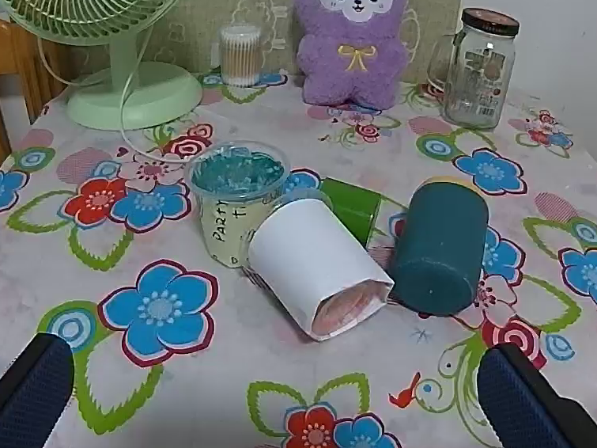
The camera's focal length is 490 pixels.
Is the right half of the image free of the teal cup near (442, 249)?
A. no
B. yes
A
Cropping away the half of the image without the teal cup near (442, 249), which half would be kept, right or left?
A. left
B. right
B
